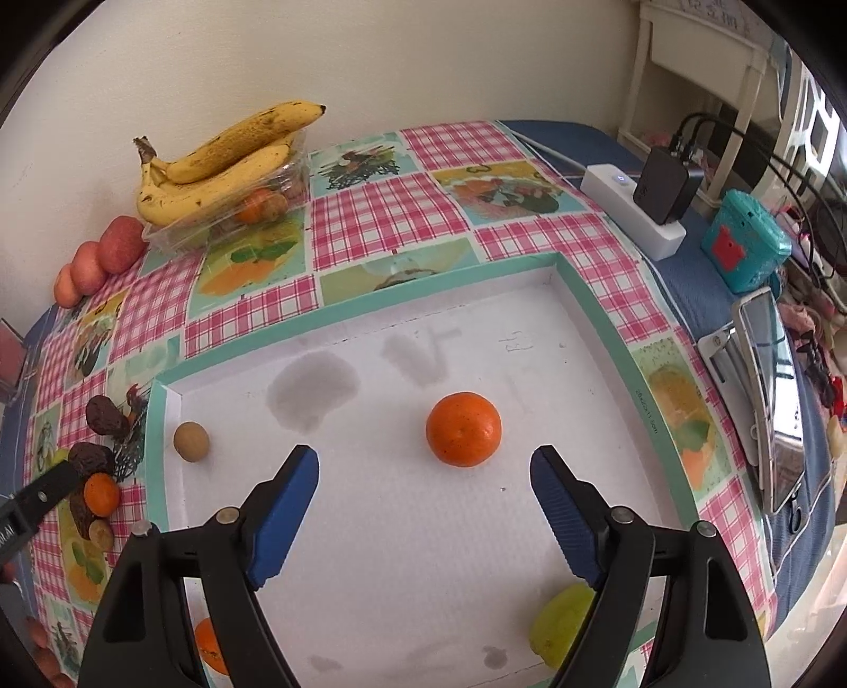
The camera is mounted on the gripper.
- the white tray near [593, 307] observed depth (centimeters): 17.1
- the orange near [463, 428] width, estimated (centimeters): 3.5
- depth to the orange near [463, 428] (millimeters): 141
